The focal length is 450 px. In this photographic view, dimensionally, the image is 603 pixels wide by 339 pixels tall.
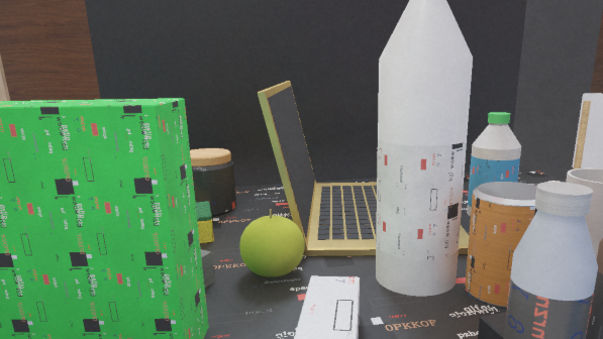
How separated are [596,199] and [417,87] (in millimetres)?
243

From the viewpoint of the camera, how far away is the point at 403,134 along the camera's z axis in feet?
1.360

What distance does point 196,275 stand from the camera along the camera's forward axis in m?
0.373

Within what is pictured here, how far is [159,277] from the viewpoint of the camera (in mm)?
328

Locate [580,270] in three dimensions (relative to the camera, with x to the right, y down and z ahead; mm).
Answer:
(162, 59, 248)

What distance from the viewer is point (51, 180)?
12.44 inches

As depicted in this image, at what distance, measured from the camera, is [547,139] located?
2436 mm

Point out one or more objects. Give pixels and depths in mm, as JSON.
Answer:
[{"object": "box", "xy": [75, 231], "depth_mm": 324}, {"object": "can", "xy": [496, 237], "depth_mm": 399}, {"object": "jar", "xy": [214, 180], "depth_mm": 697}]

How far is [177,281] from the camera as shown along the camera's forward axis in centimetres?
32.9

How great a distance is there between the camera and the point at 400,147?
1.374ft

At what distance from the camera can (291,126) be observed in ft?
2.203

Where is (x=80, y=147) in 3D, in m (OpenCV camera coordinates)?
(-0.147, -0.014, 0.309)
